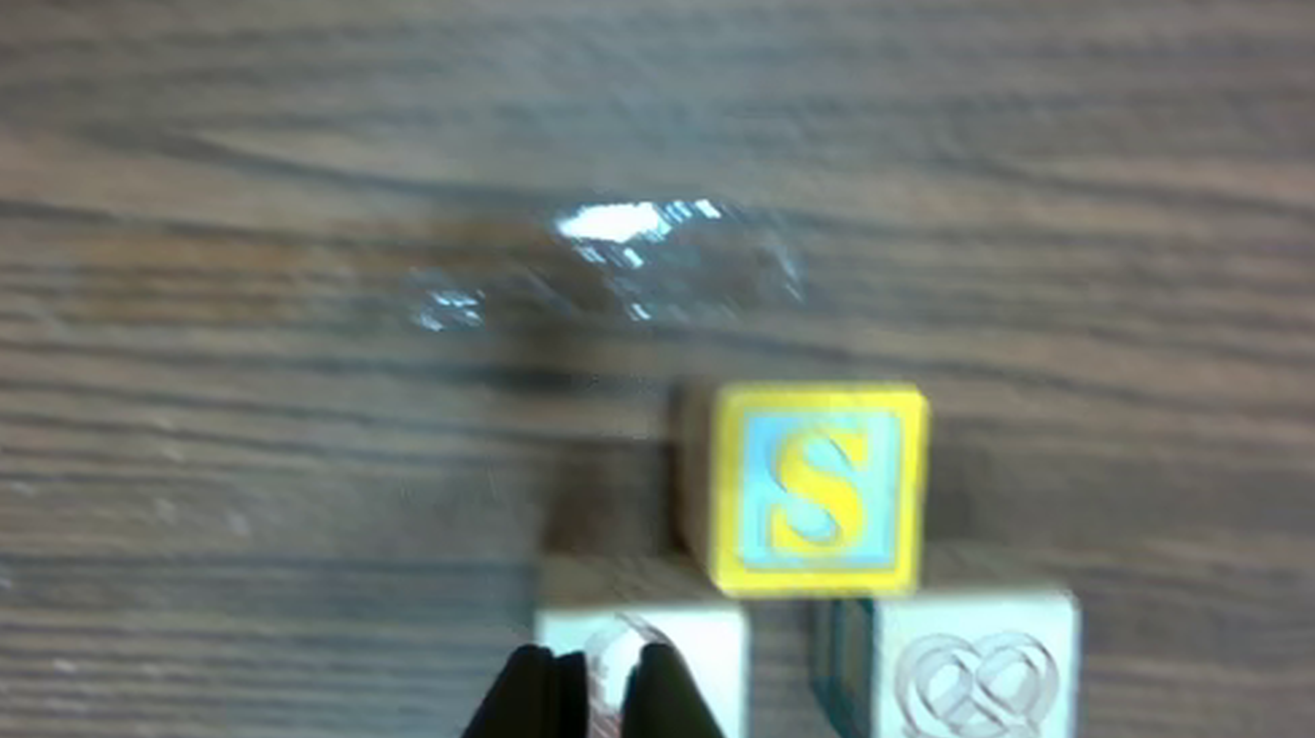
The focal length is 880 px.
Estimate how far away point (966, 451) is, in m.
0.16
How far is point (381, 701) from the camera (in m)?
0.16
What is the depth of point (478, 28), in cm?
14.7
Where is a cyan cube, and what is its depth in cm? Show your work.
Location: (801, 470)
Endpoints: (804, 383), (804, 593)
Span in the image = 593 - 383 = 210 px
True span ≈ 3.1 cm
Depth = focal length * true span / span in the image = 880 * 3.1 / 210 = 13.0 cm
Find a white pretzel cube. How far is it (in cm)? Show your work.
Location: (944, 666)
Endpoints: (818, 692), (1076, 683)
Span in the image = sqrt((1076 - 818)^2 + (692 - 683)^2) = 258 px
True span ≈ 4.0 cm
Depth = focal length * true span / span in the image = 880 * 4.0 / 258 = 13.6 cm
